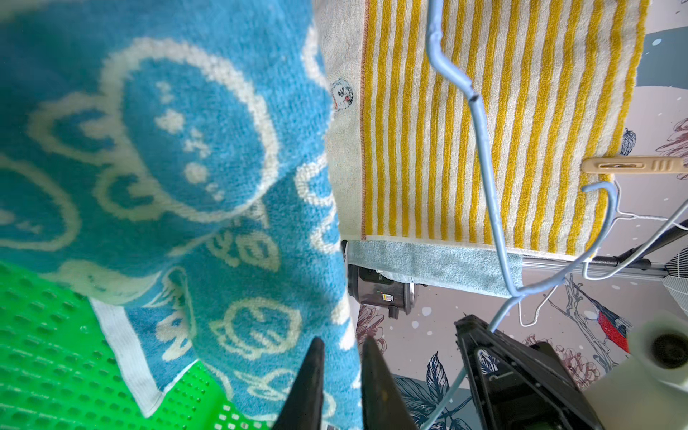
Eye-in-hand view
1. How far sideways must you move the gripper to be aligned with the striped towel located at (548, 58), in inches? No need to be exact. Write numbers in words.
right seven inches
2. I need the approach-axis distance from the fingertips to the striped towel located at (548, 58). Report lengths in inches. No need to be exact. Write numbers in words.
eight inches
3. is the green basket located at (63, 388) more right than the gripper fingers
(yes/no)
no
